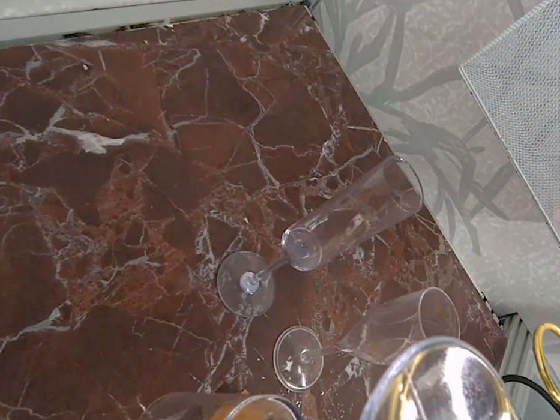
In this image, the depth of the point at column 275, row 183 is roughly twenty-two inches.
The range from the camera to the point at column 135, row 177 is eighteen inches.
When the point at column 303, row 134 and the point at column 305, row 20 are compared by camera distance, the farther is the point at column 305, row 20.
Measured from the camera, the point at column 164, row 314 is seventeen inches away.
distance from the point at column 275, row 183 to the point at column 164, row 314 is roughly eight inches
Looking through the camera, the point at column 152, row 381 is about sixteen inches away.
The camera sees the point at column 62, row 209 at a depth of sixteen inches.
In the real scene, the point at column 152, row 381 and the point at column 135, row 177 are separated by seven inches, point to point.
